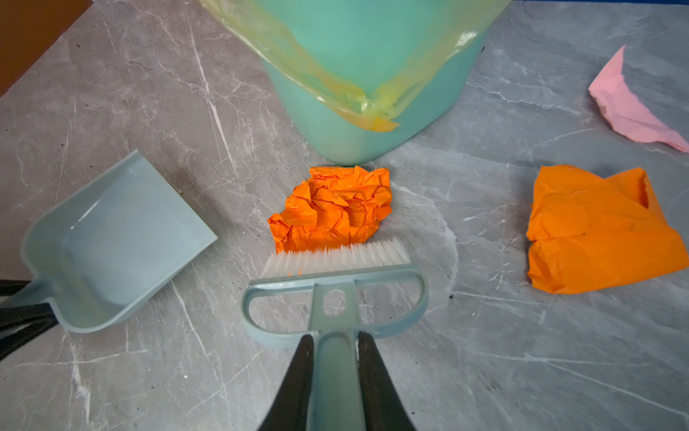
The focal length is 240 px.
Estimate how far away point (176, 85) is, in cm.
35.6
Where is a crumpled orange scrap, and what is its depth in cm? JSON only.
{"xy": [332, 208], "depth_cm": 22.5}
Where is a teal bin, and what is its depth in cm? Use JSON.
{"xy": [352, 145], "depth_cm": 21.7}
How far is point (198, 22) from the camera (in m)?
0.413
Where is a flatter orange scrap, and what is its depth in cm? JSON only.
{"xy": [592, 231], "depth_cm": 18.0}
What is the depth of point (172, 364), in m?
0.209
